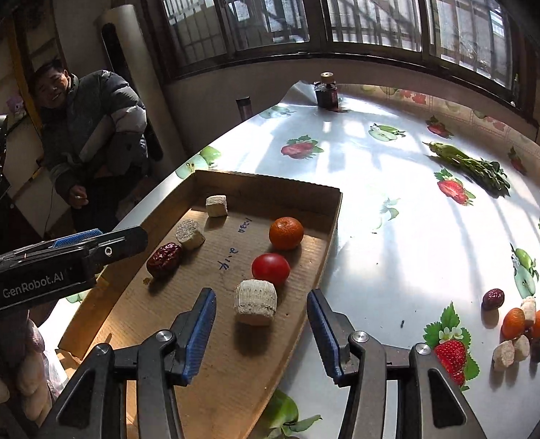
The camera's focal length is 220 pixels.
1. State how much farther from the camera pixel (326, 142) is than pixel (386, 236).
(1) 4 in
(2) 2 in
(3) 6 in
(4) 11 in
3
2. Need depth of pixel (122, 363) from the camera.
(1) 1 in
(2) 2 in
2
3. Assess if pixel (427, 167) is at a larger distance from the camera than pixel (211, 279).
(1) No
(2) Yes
2
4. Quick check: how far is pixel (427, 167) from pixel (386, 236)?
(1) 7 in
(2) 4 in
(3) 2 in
1
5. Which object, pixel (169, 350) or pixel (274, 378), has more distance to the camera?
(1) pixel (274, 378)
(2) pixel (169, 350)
1
